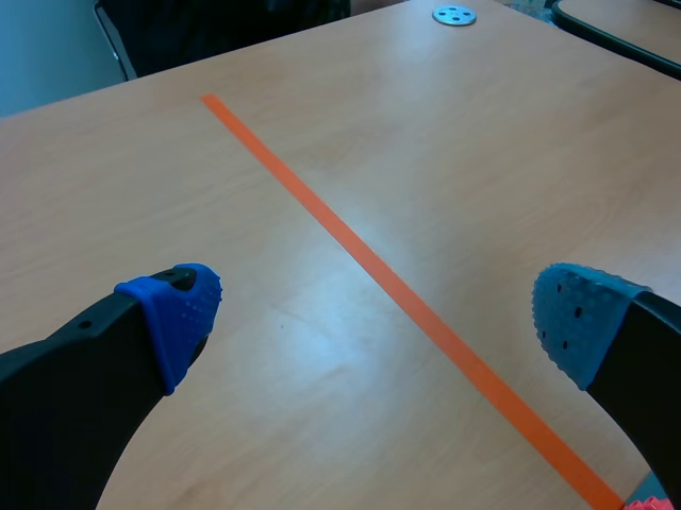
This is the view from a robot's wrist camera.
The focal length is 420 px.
**distance camera the surface at (586, 191)
Tell me briefly.**
It's 43 cm away.

**depth from camera for the surface at (150, 198)
Tell me briefly.**
That's 41 cm.

**Can you tell how far the surface at (403, 440) is from the camera? Tell me briefly.**
28 cm or so.

**What depth would a depth sensor at the camera report for the surface at (511, 185)? Tell me briefly.**
43 cm or so.

